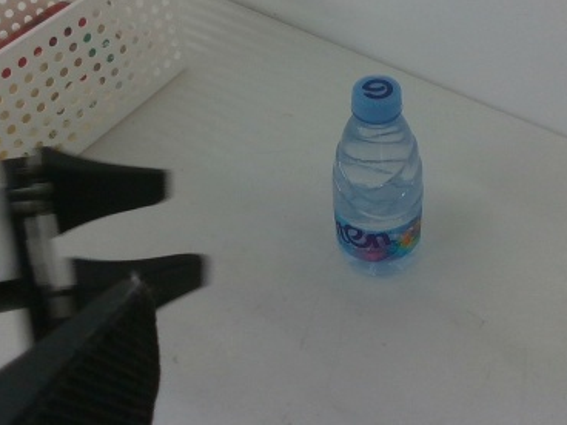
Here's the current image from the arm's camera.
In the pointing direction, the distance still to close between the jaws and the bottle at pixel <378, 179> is 0.32 metres.
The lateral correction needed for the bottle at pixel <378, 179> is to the right.
